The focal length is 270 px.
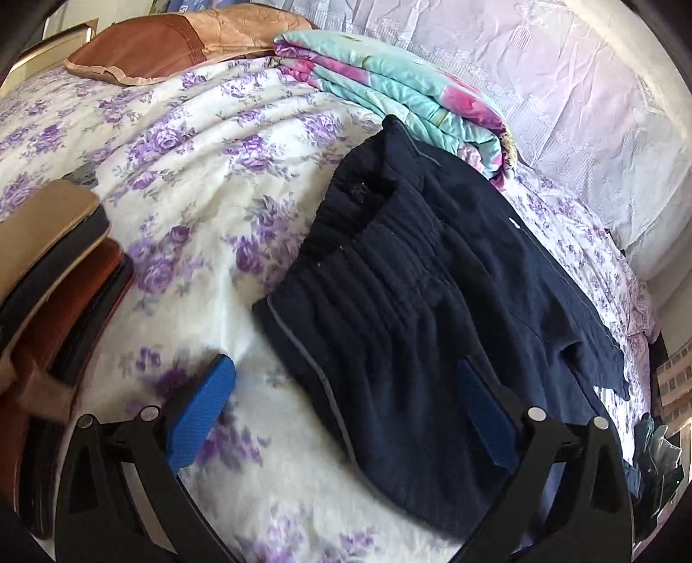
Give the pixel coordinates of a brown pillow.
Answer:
(163, 48)

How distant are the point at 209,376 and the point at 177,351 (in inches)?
0.81

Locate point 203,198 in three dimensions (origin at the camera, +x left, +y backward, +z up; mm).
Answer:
(80, -130, 48)

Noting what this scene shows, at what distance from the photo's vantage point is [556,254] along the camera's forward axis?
0.42m

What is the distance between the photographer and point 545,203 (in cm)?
51.9

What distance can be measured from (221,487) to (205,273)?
0.09m

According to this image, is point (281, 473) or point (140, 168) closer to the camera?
point (281, 473)

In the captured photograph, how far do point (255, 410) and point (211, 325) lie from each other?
3.8cm

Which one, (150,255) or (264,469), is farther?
(150,255)

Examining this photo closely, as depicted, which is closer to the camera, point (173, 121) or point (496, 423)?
point (496, 423)

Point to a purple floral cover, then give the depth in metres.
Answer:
(195,181), 0.133 metres

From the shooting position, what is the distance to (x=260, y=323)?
0.355ft

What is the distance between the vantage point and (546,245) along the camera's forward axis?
0.41 metres

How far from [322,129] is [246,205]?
144 millimetres

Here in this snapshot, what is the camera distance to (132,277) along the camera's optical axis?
9.4 cm

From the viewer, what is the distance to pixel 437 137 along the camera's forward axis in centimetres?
31.2

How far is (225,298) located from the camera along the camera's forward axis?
106 millimetres

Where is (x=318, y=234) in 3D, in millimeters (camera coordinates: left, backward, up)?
(14, -145, 27)

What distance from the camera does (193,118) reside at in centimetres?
16.6
